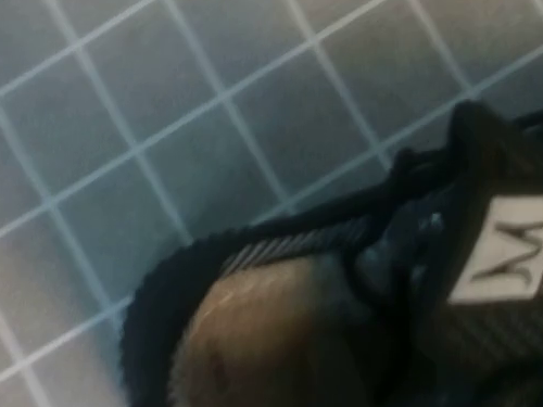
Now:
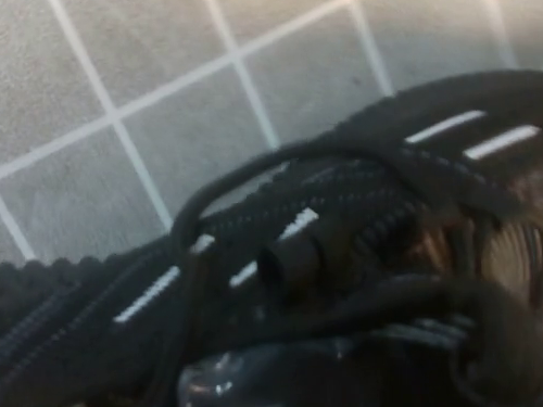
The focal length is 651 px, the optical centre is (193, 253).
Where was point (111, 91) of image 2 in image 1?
[380, 130]
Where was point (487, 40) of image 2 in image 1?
out of view
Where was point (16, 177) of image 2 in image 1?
[315, 197]
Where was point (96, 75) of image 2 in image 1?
[368, 120]
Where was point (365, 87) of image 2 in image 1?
out of view
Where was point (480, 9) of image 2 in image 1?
out of view
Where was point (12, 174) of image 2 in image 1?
[312, 195]
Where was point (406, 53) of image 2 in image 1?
out of view
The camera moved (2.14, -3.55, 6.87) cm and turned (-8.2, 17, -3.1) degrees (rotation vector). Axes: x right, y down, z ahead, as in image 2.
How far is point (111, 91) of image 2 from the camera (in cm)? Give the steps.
Match in image 1: (380, 130)
Lens distortion: small
Corrected for the turn = (380, 130) rotated by (8.2, -17, 3.1) degrees = (194, 42)
Shift in x = 194 − 111 = 83 px
Pixels from centre = 194 − 193 = 1 px
Depth = (focal length × move right − pixels from centre × move ahead) / shift = (651 × 2.14 − 1 × 6.87) / 83 = (1393.14 − 6.87) / 83 = 1386.27 / 83 = 16.7 cm
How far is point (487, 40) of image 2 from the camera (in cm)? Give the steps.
Match in image 1: out of view, so can't triangulate
Depth by eye ≈ 19.8 cm
